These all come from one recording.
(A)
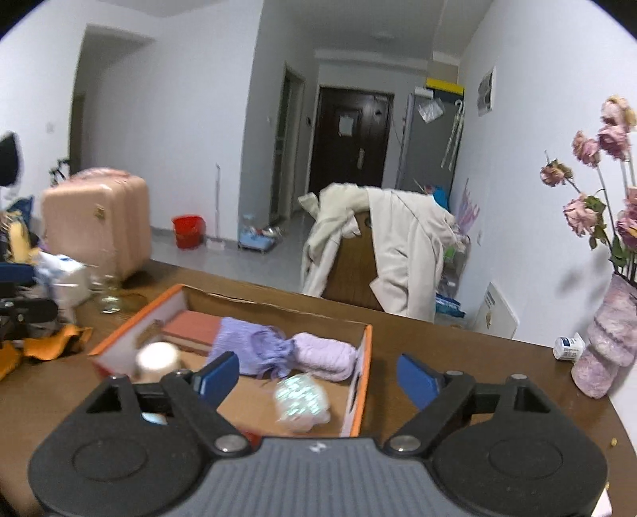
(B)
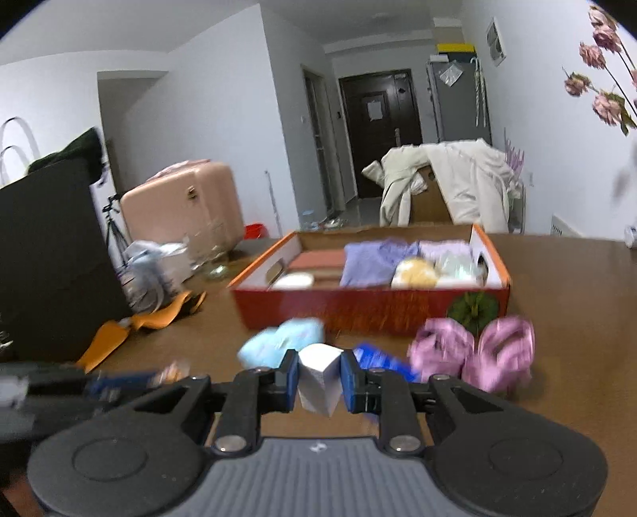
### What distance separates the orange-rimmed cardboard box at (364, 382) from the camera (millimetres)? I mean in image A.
~321 mm

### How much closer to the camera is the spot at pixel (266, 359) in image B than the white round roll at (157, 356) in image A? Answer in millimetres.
76 mm

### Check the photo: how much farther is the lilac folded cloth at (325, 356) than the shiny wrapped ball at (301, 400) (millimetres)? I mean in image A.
~93 mm

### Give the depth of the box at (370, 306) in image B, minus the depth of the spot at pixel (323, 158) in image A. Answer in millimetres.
-4065 mm

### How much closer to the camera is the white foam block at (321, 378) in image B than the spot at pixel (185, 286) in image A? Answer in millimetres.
351 mm

